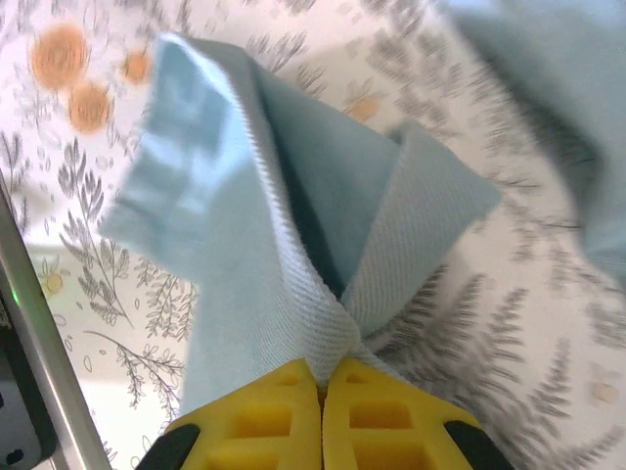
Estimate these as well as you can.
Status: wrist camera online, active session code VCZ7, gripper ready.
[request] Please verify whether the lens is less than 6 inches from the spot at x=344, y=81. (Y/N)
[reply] N
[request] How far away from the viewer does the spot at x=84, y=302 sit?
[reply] 8.4 inches
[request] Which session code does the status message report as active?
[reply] VCZ7
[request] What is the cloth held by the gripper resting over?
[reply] A white surface with a plant print
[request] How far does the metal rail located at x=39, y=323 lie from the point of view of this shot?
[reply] 8.6 inches
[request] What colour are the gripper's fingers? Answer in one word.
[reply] Yellow
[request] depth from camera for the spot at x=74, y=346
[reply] 8.4 inches
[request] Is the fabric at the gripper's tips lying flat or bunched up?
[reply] It is bunched up and folded where the gripper pinches it.
